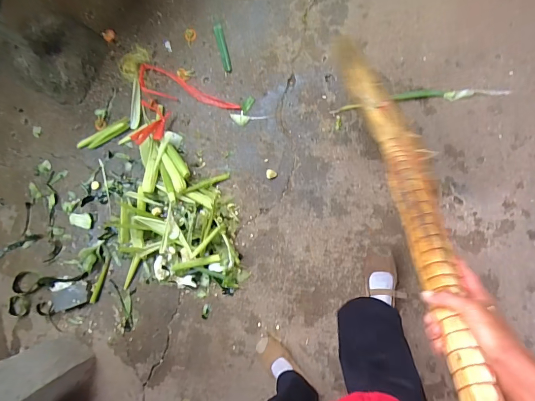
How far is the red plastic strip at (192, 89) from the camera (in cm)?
118.3
